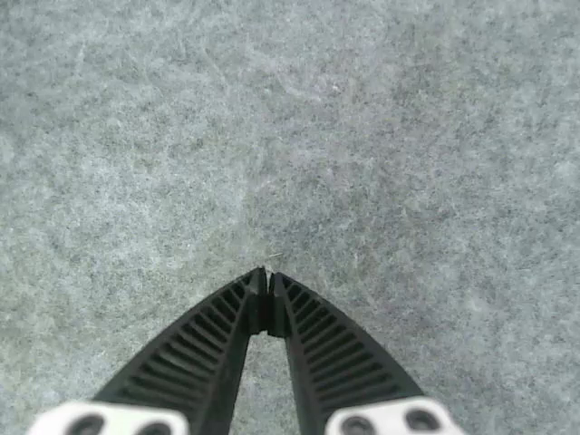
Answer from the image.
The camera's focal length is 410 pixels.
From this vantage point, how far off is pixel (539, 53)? 0.173 metres.
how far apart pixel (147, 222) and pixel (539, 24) 0.185 metres.
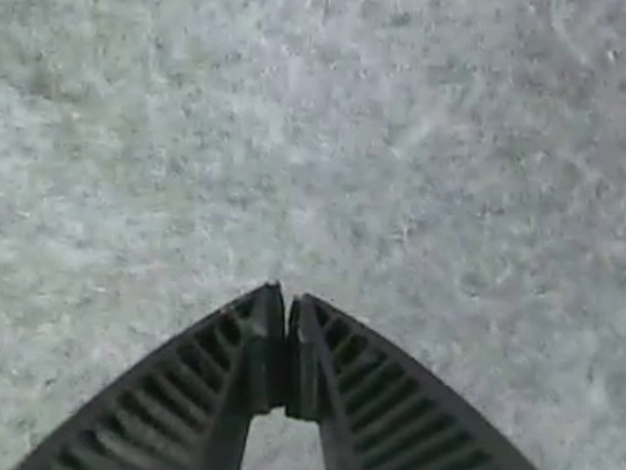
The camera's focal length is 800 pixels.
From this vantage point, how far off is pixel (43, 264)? 0.233 metres.
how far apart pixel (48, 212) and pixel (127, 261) 0.026 metres.
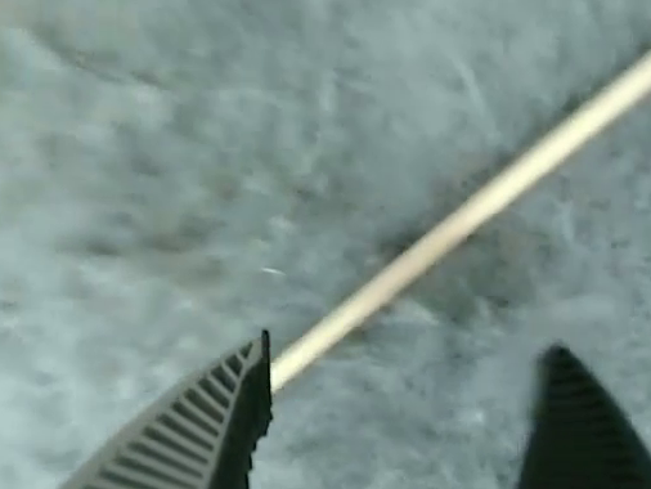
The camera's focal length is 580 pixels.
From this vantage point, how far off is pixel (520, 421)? 0.136 metres.
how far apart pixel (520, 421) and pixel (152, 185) 0.098 metres.
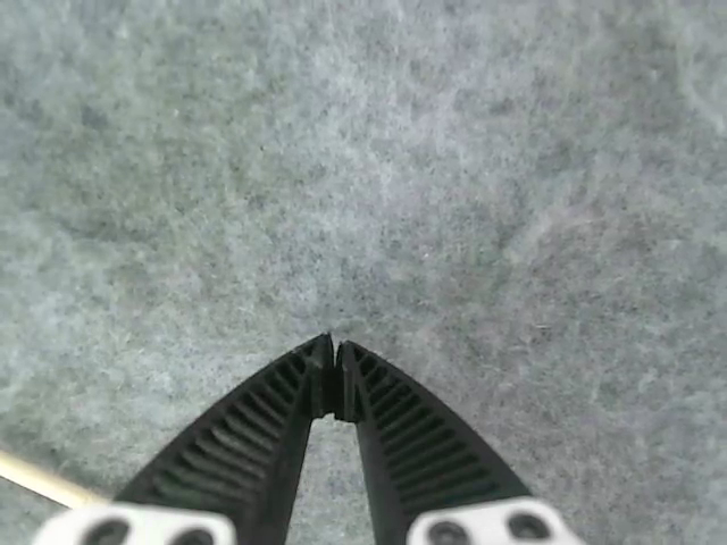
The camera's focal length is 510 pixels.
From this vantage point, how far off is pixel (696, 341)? 0.138 metres.
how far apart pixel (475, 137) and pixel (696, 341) 0.080 metres.
